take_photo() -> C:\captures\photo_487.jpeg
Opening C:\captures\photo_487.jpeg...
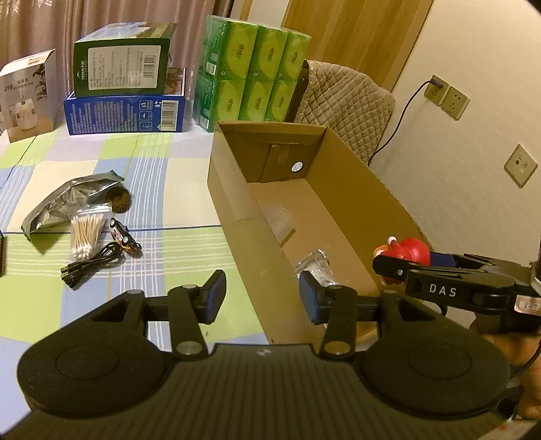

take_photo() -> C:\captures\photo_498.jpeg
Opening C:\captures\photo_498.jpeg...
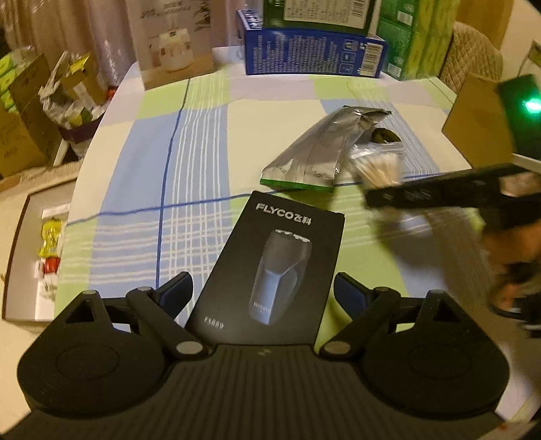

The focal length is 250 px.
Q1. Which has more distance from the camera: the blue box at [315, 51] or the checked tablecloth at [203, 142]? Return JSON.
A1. {"answer": "blue box"}

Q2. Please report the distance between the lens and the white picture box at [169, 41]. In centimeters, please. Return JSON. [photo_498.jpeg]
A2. {"answer_cm": 31.6}

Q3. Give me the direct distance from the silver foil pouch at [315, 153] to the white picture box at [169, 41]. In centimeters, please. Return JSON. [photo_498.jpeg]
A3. {"answer_cm": 30.9}

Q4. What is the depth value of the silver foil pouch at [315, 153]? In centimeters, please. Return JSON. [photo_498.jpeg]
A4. {"answer_cm": 23.1}

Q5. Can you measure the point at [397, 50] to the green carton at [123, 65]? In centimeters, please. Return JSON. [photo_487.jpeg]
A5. {"answer_cm": 83.7}

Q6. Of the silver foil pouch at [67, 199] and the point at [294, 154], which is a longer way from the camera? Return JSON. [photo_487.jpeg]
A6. {"answer": "point at [294, 154]"}

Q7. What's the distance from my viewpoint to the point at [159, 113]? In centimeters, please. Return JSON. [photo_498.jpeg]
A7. {"answer_cm": 32.8}

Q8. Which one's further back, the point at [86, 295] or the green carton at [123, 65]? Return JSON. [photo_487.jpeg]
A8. {"answer": "green carton at [123, 65]"}

